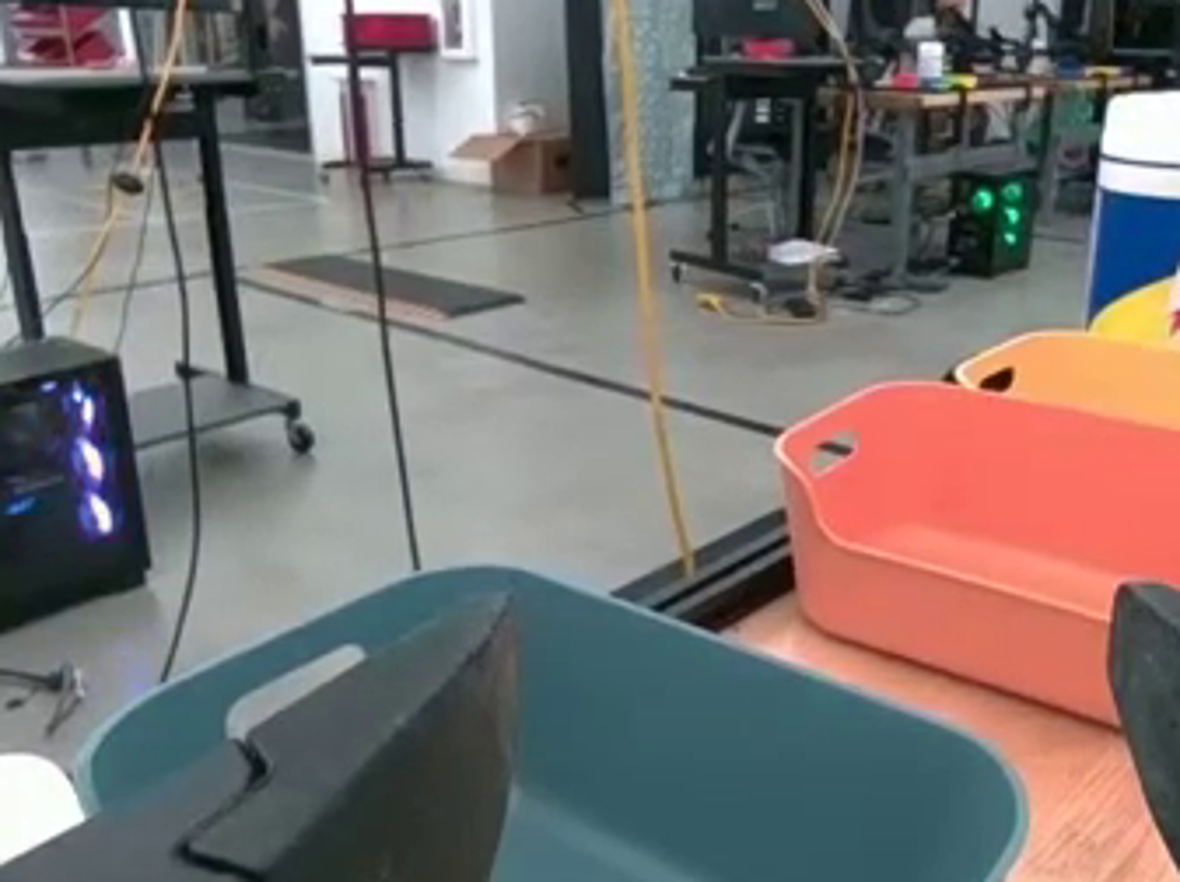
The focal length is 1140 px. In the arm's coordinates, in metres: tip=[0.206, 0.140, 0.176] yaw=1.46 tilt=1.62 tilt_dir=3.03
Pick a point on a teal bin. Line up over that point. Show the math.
Teal bin: at (730, 834)
Spot straight below the gripper: below the picture
Error right in the picture ~ -0.001 m
Error up in the picture ~ 0.178 m
Picture right, in the arm's axes = (cos(yaw), sin(yaw)) = (cos(1.46), sin(1.46)) = (0.111, 0.994)
Picture up, in the arm's axes = (-sin(yaw), cos(yaw)) = (-0.994, 0.111)
Move = error right * picture right + error up * picture up = -0.001 * (0.111, 0.994) + 0.178 * (-0.994, 0.111) = (-0.177, 0.019) m
Target = tip + move = (0.206, 0.140) + (-0.177, 0.019) = (0.029, 0.159) m
Length of the move = sqrt((-0.177)**2 + 0.019**2) = 0.178 m
Lined up to begin with (within 0.02 m)? 0.178 >= 0.02, so no
